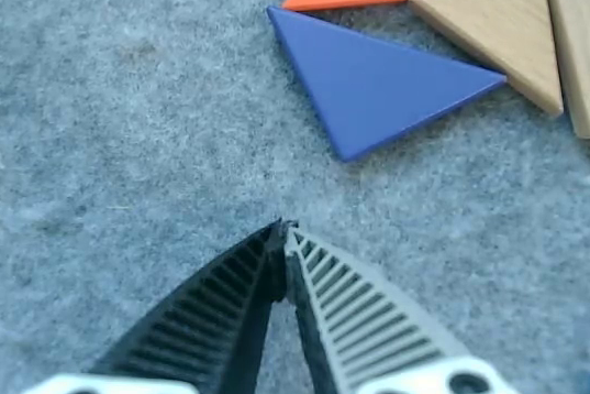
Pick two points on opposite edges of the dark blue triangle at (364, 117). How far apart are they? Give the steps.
Real size ≈ 3.1 cm
Opposite edges: (352, 159), (387, 41)
Size in the image = sqrt((387 - 352)^2 + (159 - 41)^2) = 123 px
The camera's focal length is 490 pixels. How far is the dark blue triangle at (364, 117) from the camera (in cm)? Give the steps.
Depth = focal length * real size / size in the image = 490 * 3.1 / 123 = 12.3 cm
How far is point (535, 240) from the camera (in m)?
0.13
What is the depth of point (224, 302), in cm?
9.7
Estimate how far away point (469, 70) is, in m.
0.12
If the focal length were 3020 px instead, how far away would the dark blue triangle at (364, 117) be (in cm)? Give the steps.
Depth = focal length * real size / size in the image = 3020 * 3.1 / 123 = 76.1 cm
